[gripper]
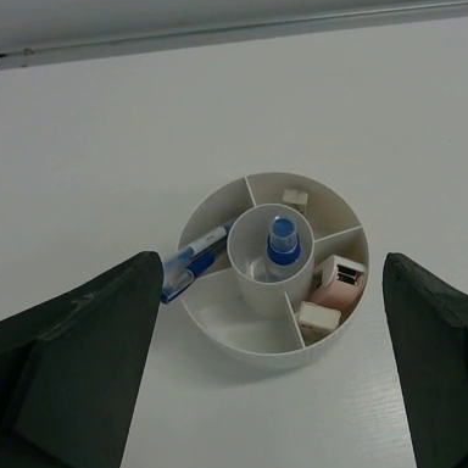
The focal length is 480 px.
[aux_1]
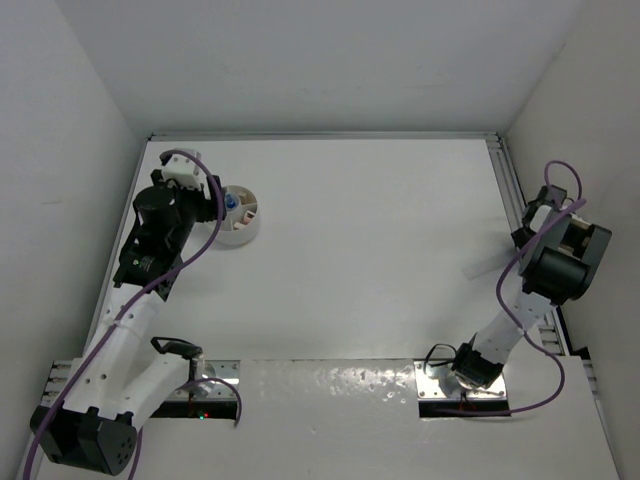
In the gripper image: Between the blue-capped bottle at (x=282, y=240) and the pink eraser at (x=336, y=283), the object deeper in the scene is the pink eraser.
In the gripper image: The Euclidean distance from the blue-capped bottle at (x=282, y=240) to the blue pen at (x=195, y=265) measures 77 mm.
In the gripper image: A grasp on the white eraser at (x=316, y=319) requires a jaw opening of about 31 mm.
